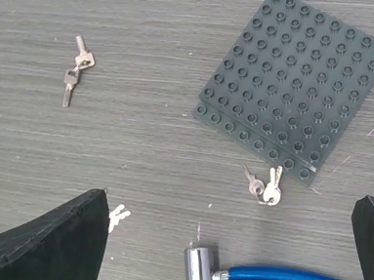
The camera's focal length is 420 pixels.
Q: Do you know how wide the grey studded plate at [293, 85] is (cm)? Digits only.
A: 12.7
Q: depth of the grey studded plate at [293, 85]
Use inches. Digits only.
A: 14.7
